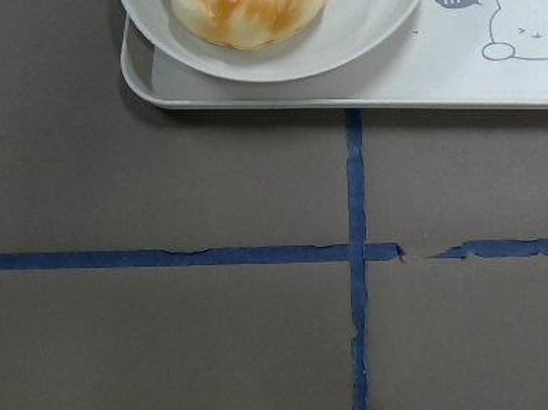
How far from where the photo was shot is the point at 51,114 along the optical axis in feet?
1.40

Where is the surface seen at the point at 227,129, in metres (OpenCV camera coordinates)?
(-0.028, -0.045, 0.403)

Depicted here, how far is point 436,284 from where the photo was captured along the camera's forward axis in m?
0.35

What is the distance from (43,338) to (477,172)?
26.5 cm

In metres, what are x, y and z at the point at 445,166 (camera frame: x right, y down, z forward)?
(0.099, -0.022, 0.375)

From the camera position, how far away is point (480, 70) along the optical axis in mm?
389

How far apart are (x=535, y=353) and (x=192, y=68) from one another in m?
0.26

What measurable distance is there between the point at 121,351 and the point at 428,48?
253 mm

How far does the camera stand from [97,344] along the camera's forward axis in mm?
375

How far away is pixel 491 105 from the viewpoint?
37.2 centimetres

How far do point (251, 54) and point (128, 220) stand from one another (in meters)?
0.12

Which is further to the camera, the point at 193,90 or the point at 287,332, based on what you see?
the point at 193,90

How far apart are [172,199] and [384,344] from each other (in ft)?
0.49

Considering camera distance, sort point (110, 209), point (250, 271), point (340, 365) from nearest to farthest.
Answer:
point (340, 365), point (250, 271), point (110, 209)

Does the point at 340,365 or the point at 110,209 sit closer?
the point at 340,365

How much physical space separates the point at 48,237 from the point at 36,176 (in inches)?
1.61

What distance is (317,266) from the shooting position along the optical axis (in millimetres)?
369

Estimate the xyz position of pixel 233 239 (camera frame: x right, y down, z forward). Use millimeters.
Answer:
(-23, 20, 381)

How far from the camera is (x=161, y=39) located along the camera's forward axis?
402 mm

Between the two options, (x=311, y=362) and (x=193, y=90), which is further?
(x=193, y=90)

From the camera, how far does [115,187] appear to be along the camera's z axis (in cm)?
40.3

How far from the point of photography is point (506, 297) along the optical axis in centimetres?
34.7

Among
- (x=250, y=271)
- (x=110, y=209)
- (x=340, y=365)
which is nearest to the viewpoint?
(x=340, y=365)
